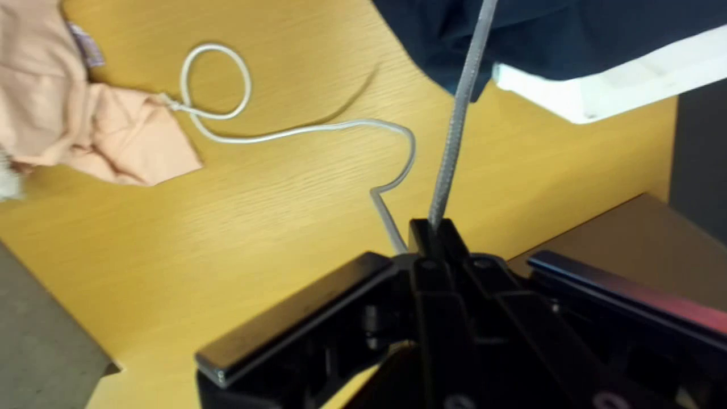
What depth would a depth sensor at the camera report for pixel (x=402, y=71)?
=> 47.8 cm
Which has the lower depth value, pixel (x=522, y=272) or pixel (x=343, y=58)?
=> pixel (x=343, y=58)
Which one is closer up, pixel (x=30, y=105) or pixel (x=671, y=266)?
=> pixel (x=30, y=105)
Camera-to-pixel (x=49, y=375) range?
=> 55.9 cm
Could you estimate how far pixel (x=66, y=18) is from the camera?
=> 42.5 cm
